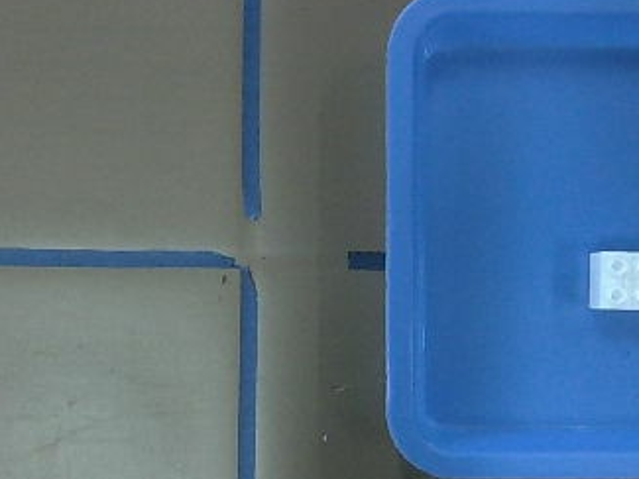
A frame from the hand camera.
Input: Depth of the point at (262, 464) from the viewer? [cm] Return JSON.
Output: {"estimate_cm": 51.4}
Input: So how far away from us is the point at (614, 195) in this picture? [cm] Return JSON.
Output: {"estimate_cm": 52.9}
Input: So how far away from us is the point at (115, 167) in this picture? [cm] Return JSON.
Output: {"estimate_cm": 52.0}
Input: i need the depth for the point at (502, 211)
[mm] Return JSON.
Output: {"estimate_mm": 526}
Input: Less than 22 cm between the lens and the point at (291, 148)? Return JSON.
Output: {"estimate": false}
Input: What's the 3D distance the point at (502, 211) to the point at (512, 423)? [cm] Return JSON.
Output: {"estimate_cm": 12.1}
